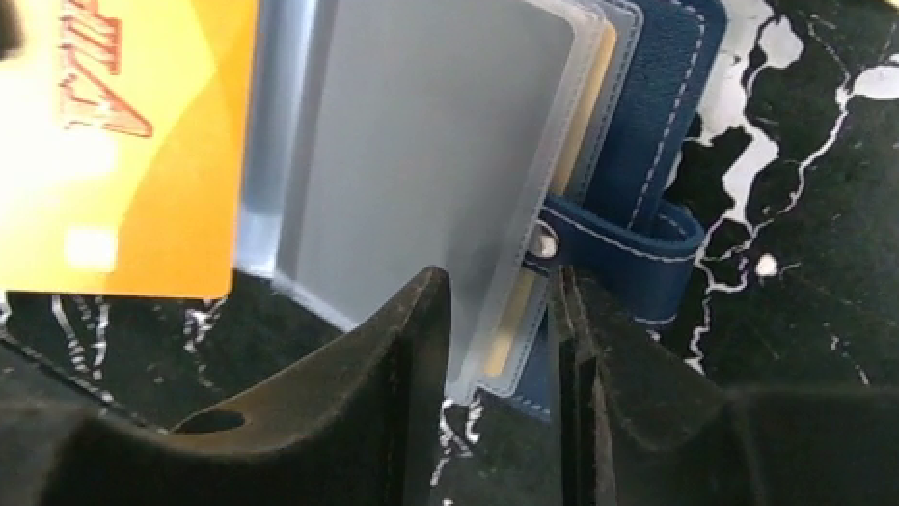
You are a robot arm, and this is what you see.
Question: left or right of the gripper, the orange credit card seen at (81, 157)?
Answer: The answer is left.

Question: How much farther forward along the gripper's pointing direction is the orange credit card seen at (81, 157) than the fingertips?
Answer: 1.3 centimetres.

